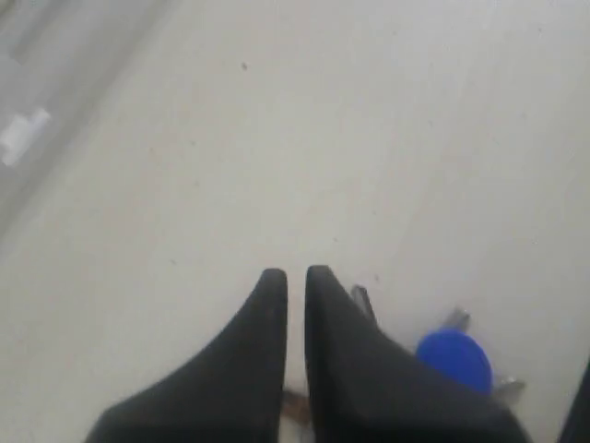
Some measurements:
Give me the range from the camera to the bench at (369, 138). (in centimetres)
21.7 cm
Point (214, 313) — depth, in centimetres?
19.9 cm
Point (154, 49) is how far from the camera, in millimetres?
248 mm
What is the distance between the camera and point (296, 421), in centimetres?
18.1 cm
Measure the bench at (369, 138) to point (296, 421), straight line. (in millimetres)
127 mm
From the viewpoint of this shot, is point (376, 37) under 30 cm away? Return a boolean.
true
